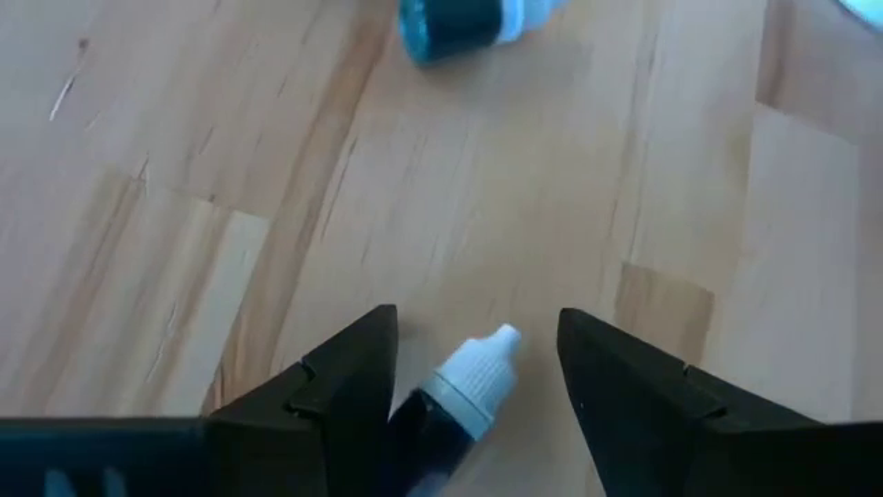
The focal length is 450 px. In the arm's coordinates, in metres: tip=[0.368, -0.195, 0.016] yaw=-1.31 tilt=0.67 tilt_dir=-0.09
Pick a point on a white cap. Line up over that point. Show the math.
White cap: at (462, 387)
Going straight down, the gripper lands at: (482, 331)
Error right in the image ≈ -0.007 m
Error up in the image ≈ -0.012 m
Image right, in the arm's axes = (cos(yaw), sin(yaw)) = (cos(-1.31), sin(-1.31)) = (0.258, -0.966)
Image up, in the arm's axes = (-sin(yaw), cos(yaw)) = (0.966, 0.258)
Move = error right · image right + error up · image up = -0.007 · (0.258, -0.966) + (-0.012) · (0.966, 0.258) = (-0.013, 0.004) m
Target = tip + move = (0.368, -0.195) + (-0.013, 0.004) = (0.355, -0.191) m
Distance to move = √((-0.013)² + 0.004²) = 0.014 m
Already lined up (within 0.02 m)? 0.014 < 0.02, so yes
